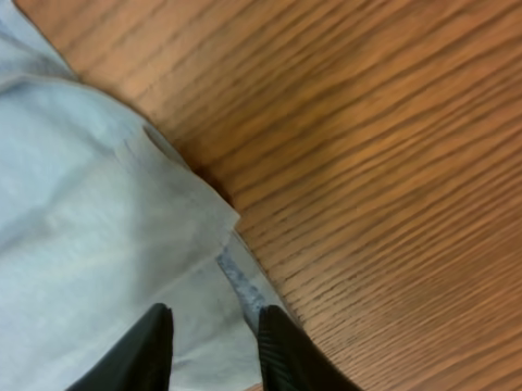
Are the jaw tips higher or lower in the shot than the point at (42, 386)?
higher
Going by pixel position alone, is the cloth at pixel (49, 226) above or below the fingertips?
above
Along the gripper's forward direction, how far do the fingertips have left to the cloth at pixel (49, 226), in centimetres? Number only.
6.8
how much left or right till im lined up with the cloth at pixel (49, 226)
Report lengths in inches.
3.0 left
